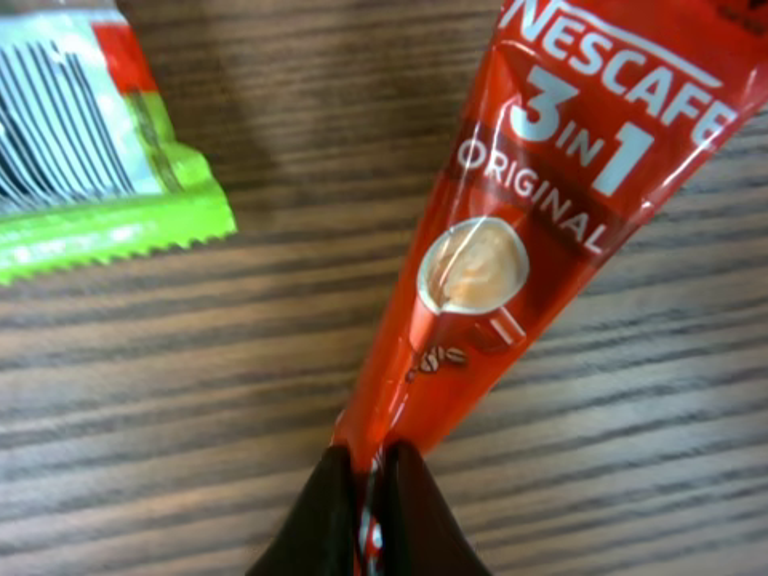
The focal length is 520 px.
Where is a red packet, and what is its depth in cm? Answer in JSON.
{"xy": [623, 82], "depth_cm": 7.1}
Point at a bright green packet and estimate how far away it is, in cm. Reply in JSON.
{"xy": [32, 176], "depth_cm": 6.3}
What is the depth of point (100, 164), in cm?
6.5
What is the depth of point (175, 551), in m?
0.106
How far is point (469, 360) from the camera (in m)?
0.084
